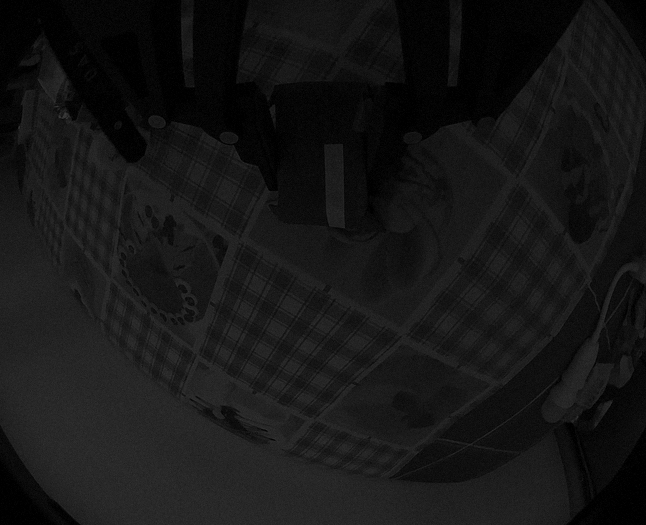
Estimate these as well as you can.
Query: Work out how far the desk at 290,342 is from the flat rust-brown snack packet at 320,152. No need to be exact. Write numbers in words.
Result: five inches
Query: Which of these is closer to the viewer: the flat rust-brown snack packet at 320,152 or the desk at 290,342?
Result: the flat rust-brown snack packet
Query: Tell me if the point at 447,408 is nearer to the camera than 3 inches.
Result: no
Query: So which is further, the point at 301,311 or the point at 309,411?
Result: the point at 309,411
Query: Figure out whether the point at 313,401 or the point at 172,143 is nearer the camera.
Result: the point at 172,143
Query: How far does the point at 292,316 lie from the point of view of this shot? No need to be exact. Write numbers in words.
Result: six inches
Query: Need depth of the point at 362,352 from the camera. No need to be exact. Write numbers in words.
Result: six inches
